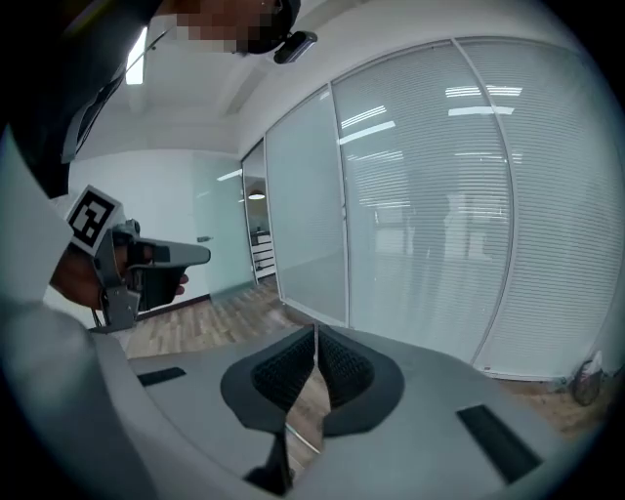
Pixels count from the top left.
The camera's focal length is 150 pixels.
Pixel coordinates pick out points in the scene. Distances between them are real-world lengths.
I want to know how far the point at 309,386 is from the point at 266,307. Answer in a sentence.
I get 120 centimeters.

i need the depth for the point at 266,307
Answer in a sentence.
It's 179 centimeters away.

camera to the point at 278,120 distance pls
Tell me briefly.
Depth: 133 centimeters.

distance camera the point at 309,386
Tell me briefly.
77 centimeters from the camera.

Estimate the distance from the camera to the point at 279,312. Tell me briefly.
Depth: 167 centimeters.

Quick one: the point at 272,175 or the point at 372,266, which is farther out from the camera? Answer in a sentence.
The point at 272,175 sits farther back.

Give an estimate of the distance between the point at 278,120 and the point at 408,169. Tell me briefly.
Close to 153 centimeters.

